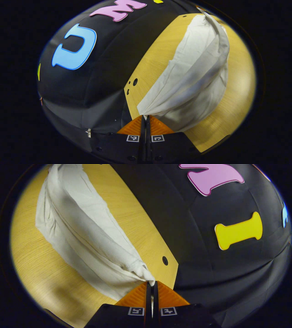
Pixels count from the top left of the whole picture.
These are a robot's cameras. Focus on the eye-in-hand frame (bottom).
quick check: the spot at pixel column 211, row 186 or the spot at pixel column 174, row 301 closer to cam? the spot at pixel column 174, row 301
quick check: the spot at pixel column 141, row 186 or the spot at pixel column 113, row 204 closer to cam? the spot at pixel column 113, row 204
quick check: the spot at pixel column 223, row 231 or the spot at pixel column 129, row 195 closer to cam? the spot at pixel column 223, row 231
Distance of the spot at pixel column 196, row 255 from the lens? 50.9 cm
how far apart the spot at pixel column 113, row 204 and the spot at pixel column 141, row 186 27.2 cm
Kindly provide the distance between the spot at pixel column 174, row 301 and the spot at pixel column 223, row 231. 46.1 cm
